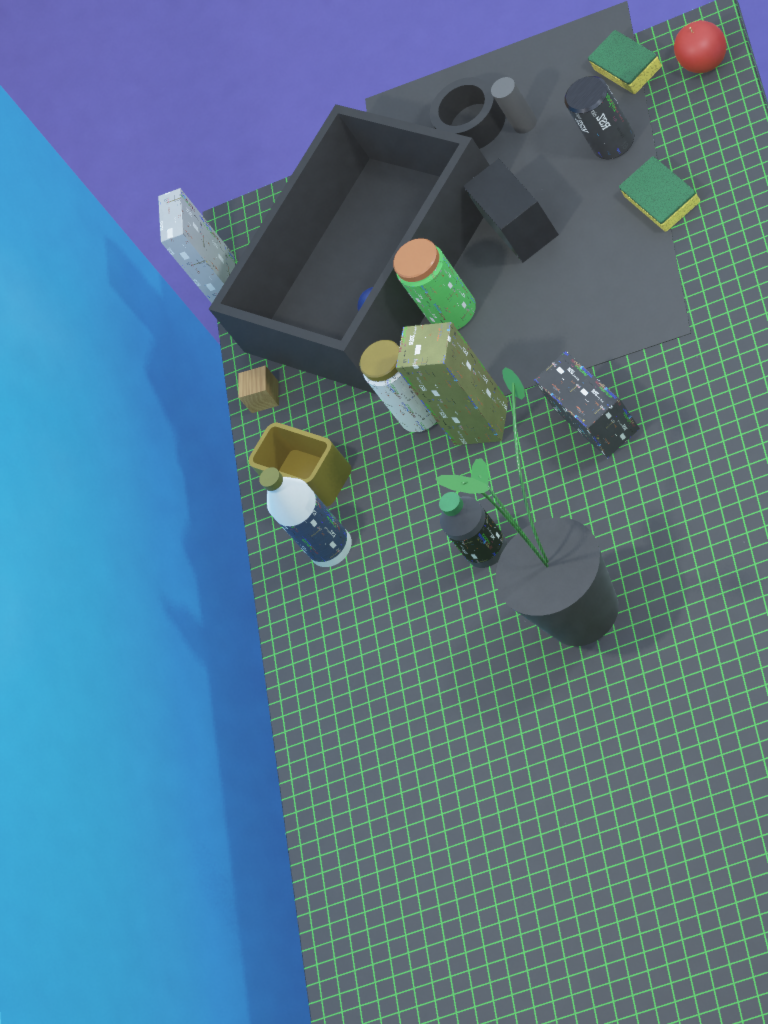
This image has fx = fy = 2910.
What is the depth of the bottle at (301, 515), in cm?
404.9
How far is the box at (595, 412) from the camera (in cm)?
402.5
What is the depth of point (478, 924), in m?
3.714
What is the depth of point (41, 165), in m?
4.331
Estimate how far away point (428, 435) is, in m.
4.144
